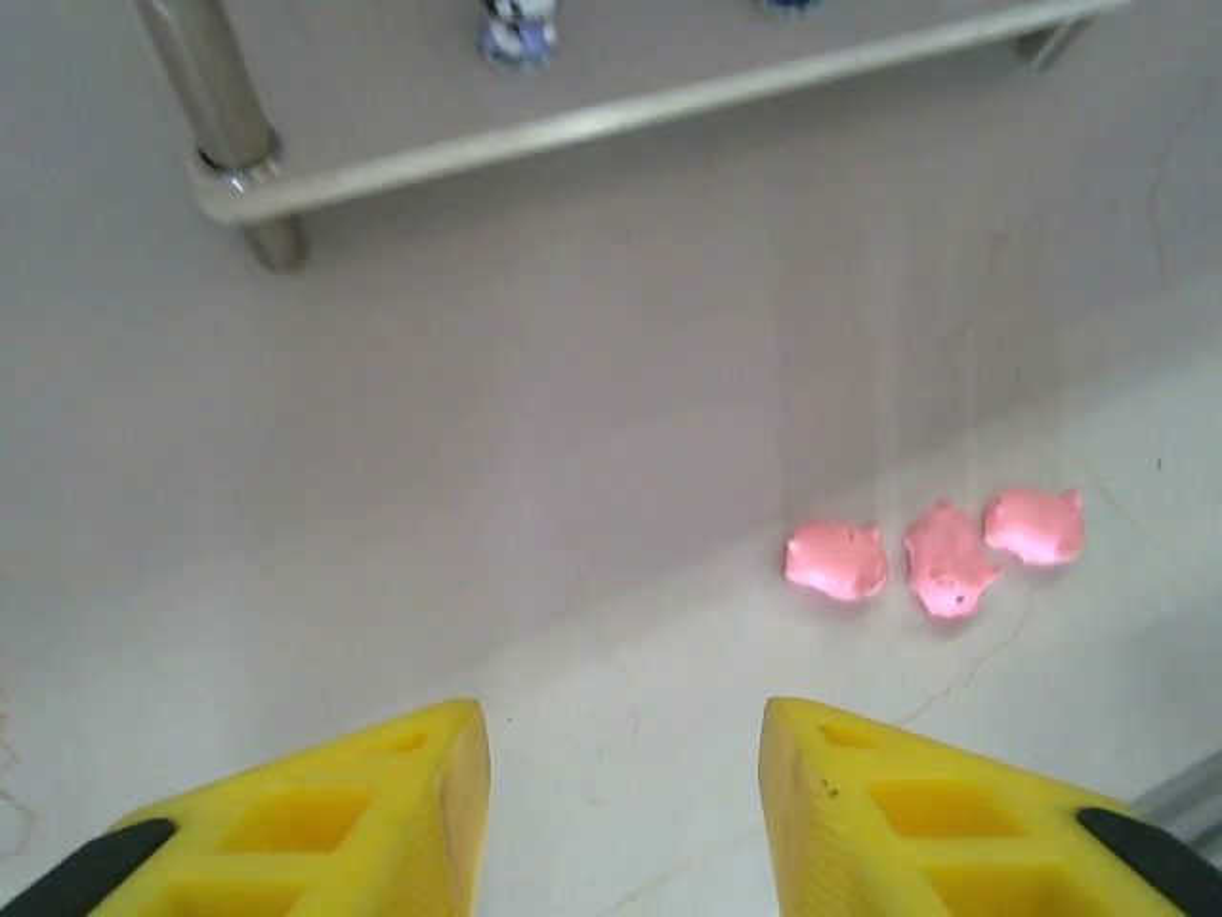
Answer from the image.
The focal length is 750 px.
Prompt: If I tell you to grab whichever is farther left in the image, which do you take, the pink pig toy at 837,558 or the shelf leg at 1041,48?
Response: the pink pig toy

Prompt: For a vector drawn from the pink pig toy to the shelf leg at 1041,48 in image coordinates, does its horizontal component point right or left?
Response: right

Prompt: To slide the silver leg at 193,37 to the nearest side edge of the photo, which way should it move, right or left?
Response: left

